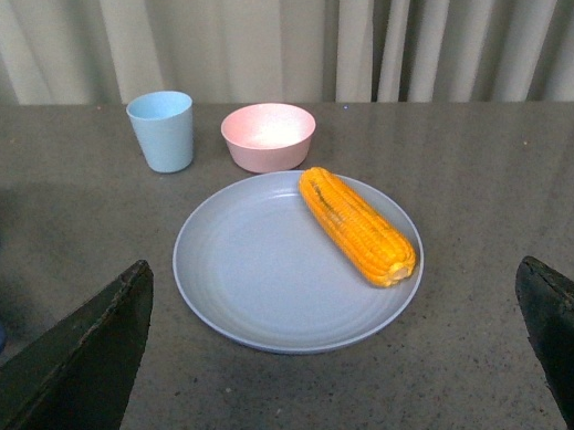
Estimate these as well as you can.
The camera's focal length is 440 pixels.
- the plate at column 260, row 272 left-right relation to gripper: left
